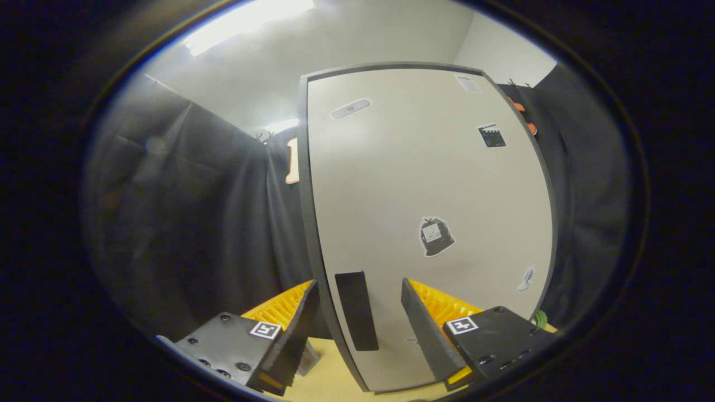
### Could you check if the shoe cabinet at pixel (430, 184) is closer to the camera than 42 cm? Yes or no?
yes

### Could you check if the surface at (488, 283) is closer to the camera than 10 cm? Yes or no?
no

### Could you check if the surface at (304, 274) is closer to the camera than 190 cm? Yes or no?
yes

### Could you check if the surface at (421, 194) is closer to the camera than 10 cm? Yes or no?
no

### Could you check if the surface at (216, 189) is closer to the camera than 200 cm? Yes or no?
yes

### Could you check if the surface at (489, 165) is closer to the camera than 40 cm? Yes or no?
yes

### Is the surface at (234, 201) at less than 40 cm from the camera? Yes or no?
no

### How far away from the viewer does the surface at (219, 215) sit? [cm] Tell me briefly.
Maybe 64.7 cm.

